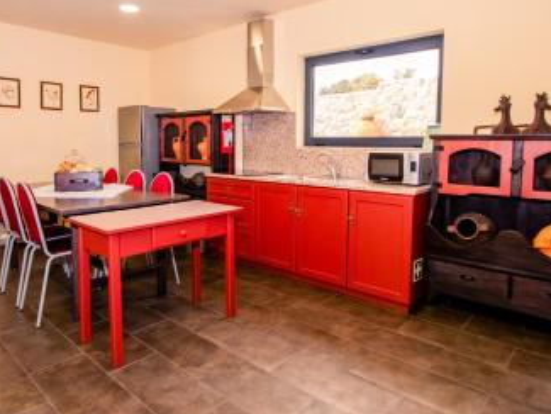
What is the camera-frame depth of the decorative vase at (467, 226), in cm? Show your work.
Edge pixels: (448, 232), (489, 219)
Actual span across the line of sight ≈ 30.1 cm
Span in pixels = √((489 − 448)² + (232 − 219)²) = 43 px
Focal length ≈ 420 px
Distance from the camera = focal length × actual span / span in pixels = 420 × 30.1 / 43 = 294.0 cm
